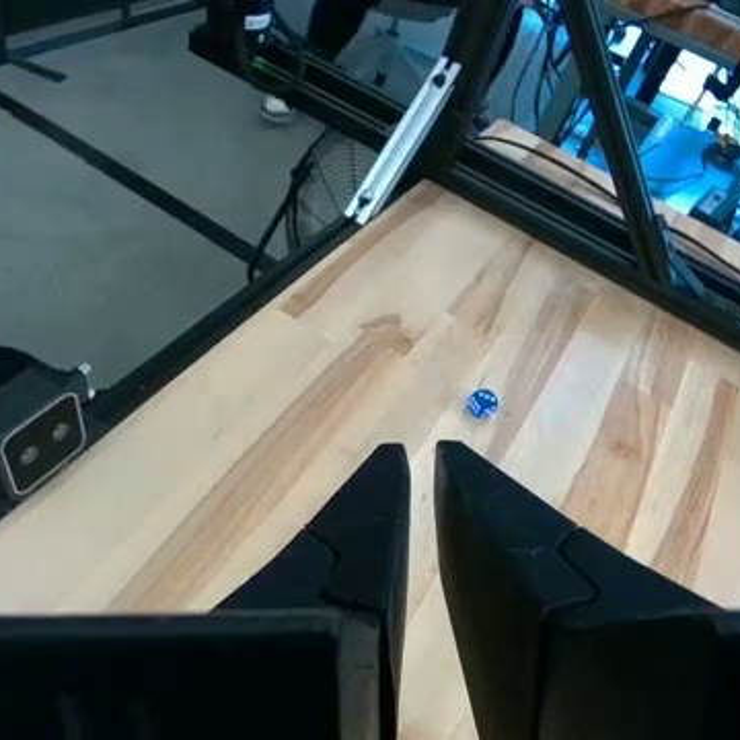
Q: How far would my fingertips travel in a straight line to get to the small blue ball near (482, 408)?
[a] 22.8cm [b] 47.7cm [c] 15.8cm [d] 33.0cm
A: [d]
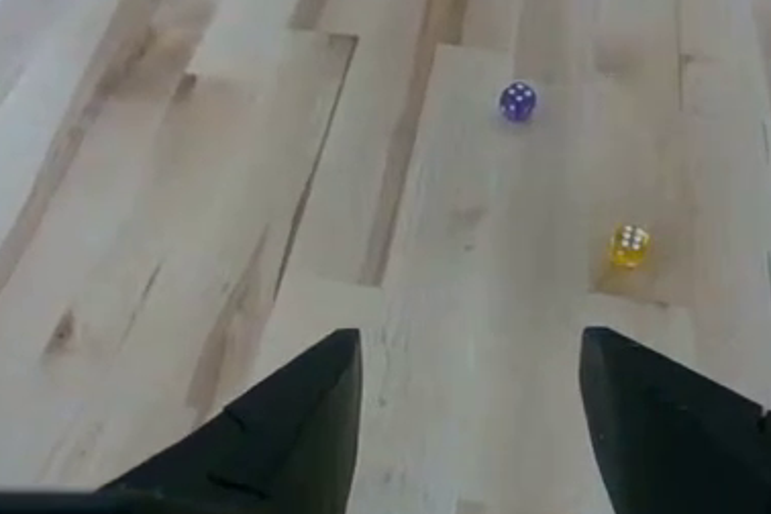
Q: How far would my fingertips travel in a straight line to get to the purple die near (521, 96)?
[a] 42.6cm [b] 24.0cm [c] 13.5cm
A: [b]
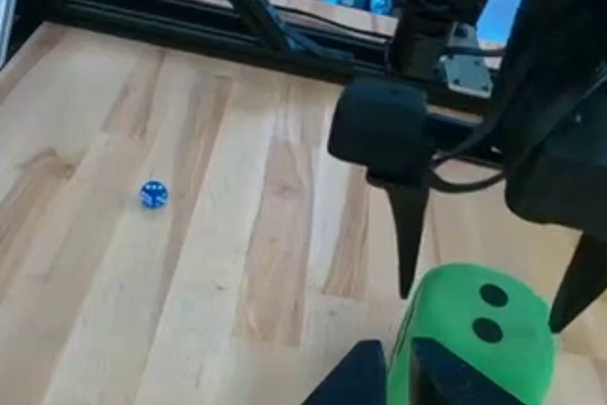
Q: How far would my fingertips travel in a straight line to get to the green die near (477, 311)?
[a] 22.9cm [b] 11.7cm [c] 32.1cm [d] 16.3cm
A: [a]
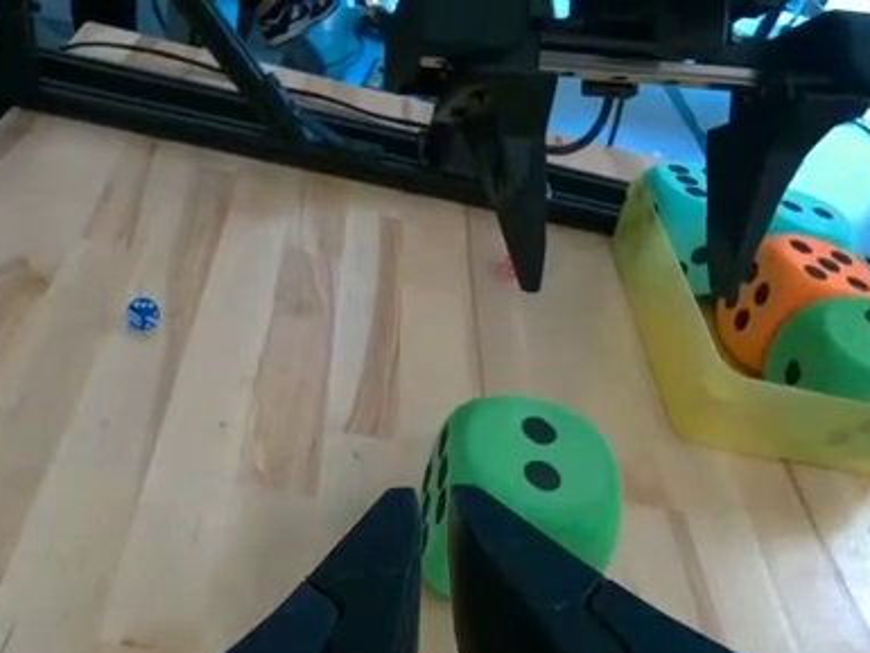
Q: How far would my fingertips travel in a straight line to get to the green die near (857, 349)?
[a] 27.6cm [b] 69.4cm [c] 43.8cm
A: [c]
